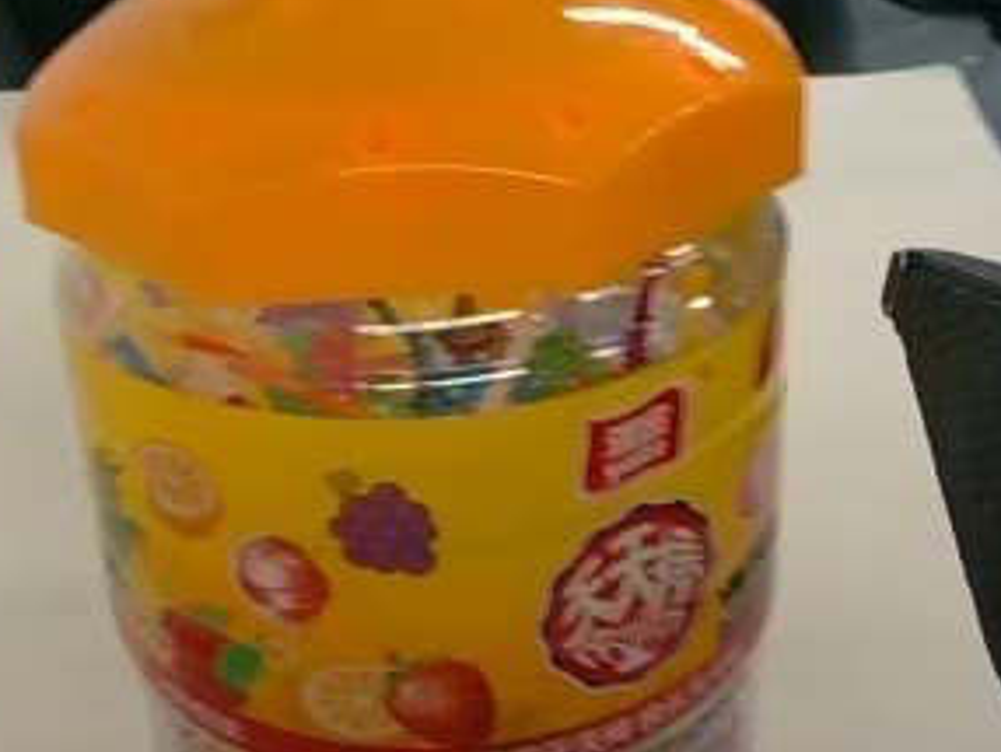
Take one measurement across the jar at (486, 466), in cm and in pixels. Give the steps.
Actual span ~ 12.1 cm
Edges: (89, 466), (778, 466)
Apparent span = 778 - 89 = 689 px
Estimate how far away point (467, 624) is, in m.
0.222
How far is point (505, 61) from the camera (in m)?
0.205
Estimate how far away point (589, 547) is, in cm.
21.9
